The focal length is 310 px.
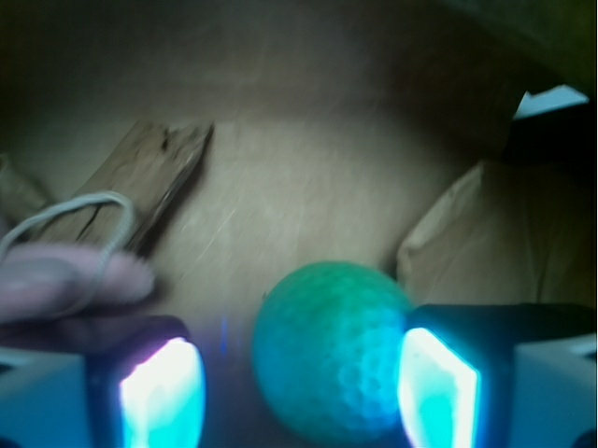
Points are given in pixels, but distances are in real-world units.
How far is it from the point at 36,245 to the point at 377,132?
0.096 meters

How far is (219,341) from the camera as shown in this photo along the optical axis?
0.279 feet

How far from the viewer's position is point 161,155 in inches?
3.04

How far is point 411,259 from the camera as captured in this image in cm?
8.1

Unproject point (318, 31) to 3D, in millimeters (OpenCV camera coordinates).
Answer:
(9, -55, 83)

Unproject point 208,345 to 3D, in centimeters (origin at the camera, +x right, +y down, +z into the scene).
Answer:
(-2.1, 3.2, 8.5)

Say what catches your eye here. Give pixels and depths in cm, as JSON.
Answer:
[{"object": "green ball", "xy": [332, 355], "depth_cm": 6.1}]

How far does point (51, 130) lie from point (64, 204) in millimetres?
31

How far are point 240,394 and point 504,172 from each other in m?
0.104

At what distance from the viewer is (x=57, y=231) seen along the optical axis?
6.6 centimetres

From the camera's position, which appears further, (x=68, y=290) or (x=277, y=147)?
(x=277, y=147)

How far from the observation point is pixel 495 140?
0.098 m

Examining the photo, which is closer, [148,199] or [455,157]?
[148,199]

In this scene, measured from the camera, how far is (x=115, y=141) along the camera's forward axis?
0.286 ft

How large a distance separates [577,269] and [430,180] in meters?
0.053

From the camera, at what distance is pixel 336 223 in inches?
3.74

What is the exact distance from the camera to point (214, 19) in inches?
3.10
